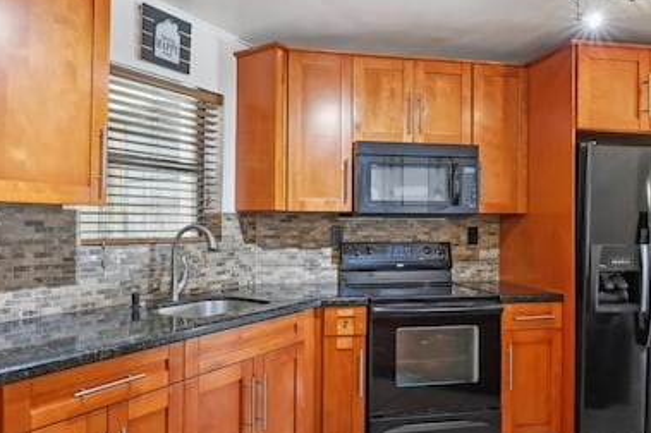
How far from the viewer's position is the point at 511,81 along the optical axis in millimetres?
3105

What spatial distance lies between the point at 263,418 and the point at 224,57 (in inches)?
75.7

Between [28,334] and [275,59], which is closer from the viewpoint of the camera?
[28,334]

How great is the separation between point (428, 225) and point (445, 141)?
587 mm

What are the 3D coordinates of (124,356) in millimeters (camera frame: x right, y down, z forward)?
(-635, 444, 1610)

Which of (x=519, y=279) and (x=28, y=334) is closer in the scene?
(x=28, y=334)

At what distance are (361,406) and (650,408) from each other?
155 centimetres

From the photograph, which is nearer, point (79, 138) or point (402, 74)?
point (79, 138)

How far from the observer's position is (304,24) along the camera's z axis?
279 centimetres

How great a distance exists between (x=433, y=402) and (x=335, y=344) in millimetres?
597

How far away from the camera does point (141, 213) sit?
8.13 feet

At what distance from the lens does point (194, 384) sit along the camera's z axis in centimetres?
187

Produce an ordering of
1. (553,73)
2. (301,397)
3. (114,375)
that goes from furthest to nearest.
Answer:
1. (553,73)
2. (301,397)
3. (114,375)

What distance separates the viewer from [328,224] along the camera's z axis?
10.5ft

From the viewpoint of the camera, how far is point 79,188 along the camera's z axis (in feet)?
5.84

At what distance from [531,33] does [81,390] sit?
2761mm

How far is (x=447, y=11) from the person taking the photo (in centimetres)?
258

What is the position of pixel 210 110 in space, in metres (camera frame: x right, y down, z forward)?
(-0.64, -0.58, 2.87)

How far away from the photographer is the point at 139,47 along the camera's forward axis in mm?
2421

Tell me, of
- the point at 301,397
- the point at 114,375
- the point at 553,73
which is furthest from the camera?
the point at 553,73

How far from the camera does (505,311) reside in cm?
277

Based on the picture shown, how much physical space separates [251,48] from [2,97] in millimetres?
1543

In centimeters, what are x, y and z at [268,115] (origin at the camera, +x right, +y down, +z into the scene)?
(-31, -54, 282)
